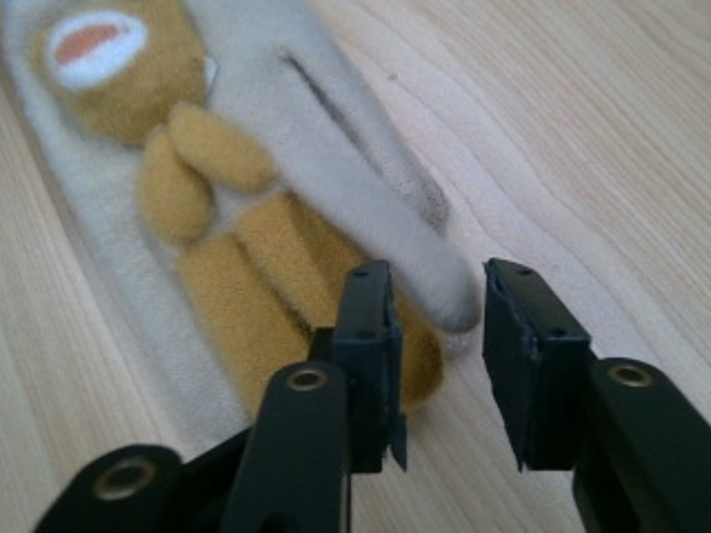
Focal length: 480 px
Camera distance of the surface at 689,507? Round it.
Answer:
around 4 cm
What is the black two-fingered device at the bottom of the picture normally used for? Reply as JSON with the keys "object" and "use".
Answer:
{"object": "gripper", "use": "grasping and holding objects"}
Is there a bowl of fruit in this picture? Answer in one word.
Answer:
No
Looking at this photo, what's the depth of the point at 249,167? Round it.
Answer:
around 13 cm
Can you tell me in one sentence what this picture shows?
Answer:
A black two-fingered gripper is reaching toward a soft grey and golden-brown plush item lying on a pale wood-grain surface.
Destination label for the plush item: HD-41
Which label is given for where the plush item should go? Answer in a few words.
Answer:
HD-41
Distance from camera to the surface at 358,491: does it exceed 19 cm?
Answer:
no
